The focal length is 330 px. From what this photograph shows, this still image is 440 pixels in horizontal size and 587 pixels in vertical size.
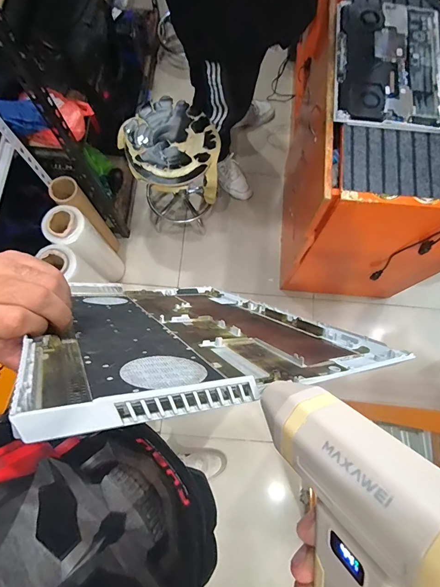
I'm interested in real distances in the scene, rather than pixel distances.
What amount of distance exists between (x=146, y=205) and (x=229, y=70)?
71.0 centimetres

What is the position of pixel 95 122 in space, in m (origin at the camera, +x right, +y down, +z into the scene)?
(-0.550, -0.756, 1.494)

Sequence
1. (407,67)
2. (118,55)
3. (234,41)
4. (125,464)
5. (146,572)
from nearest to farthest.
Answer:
(146,572), (125,464), (407,67), (234,41), (118,55)

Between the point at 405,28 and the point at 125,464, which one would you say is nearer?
the point at 125,464

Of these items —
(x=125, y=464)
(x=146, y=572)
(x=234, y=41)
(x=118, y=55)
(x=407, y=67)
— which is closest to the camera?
(x=146, y=572)

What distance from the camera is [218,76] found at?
1.046 meters

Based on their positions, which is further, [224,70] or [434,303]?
[434,303]

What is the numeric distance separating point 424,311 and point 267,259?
2.445 feet

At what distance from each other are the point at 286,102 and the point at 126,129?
2.932 ft

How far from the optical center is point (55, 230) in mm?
1063

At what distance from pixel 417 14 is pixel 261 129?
941 millimetres

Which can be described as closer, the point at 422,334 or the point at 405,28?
the point at 405,28

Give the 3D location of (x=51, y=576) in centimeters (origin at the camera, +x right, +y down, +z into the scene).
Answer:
(-11.0, 18.5, 21.5)

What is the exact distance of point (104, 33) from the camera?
1003 mm

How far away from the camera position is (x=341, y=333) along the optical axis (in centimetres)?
30.0

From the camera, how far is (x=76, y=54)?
3.082 ft

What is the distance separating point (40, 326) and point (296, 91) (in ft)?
5.633

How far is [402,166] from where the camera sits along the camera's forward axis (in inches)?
30.15

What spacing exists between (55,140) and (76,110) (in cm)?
10.1

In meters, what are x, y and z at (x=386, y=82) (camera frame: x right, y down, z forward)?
(0.397, -0.502, 0.793)

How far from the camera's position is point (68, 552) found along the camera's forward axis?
9.12 inches

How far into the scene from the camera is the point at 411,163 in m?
0.768

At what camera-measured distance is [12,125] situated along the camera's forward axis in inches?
34.79
